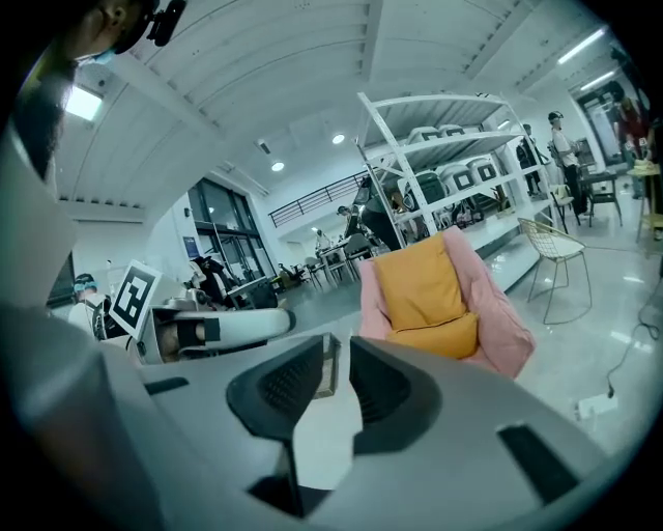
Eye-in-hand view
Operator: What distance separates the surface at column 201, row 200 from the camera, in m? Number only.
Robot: 3.437
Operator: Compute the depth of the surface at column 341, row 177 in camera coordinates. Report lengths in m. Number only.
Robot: 5.865
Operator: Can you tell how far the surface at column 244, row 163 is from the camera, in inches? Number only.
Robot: 173.6
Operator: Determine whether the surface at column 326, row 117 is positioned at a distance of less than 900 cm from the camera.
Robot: Yes
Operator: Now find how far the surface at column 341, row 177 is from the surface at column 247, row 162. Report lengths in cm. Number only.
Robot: 359.1
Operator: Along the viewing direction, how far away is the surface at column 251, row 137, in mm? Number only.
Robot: 1397
